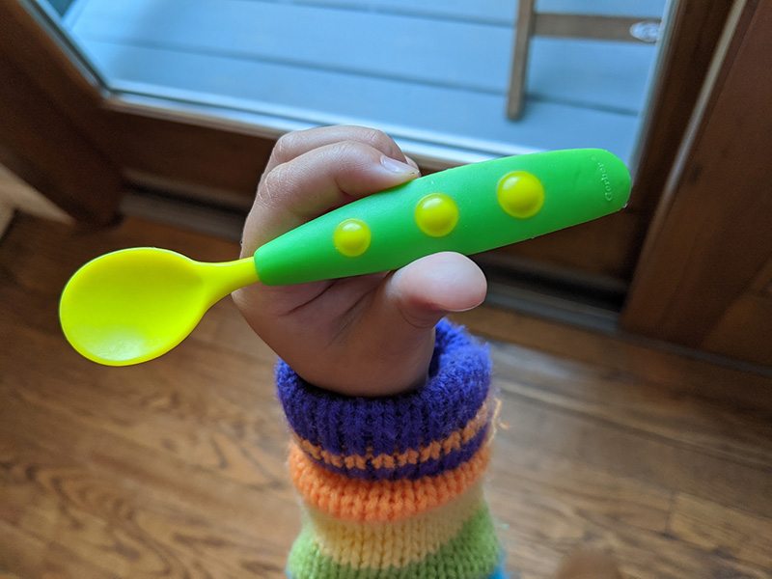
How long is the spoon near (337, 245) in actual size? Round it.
about 0.14 meters
